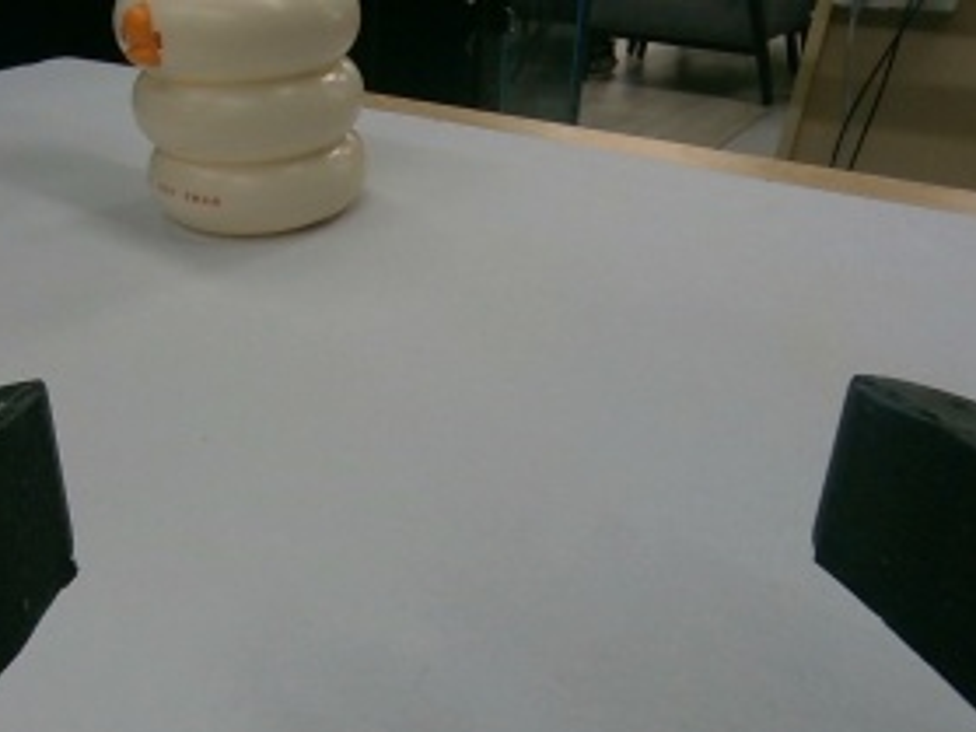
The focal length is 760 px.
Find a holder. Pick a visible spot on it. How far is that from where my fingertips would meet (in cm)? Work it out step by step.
Where the fingertips would meet: at (447, 464), depth ≈ 11.2 cm
Holder: at (246, 120), depth ≈ 30.8 cm
Ahead = object depth − fingertip depth = 30.8 − 11.2 = 19.6 cm
Right of the fingertips ≈ -6.6 cm
Down from the fingertips ≈ -12.8 cm
Straight-line distance = √(ahead² + right² + down²) = √(19.6² + (-6.6)² + (-12.8)²) = 24.3 cm
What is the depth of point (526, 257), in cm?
31.6
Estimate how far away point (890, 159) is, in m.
1.30
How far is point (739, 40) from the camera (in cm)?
291.3
